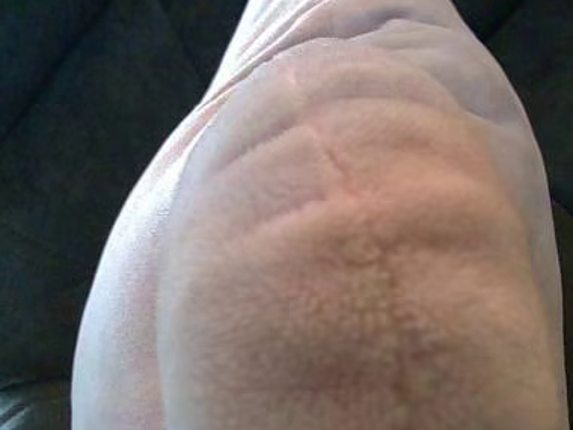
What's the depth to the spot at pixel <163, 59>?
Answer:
Close to 647mm.
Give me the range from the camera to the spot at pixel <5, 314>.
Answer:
It's 694mm away.
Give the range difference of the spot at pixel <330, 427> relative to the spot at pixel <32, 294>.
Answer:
That's about -631mm.
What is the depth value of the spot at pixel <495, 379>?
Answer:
About 59mm.
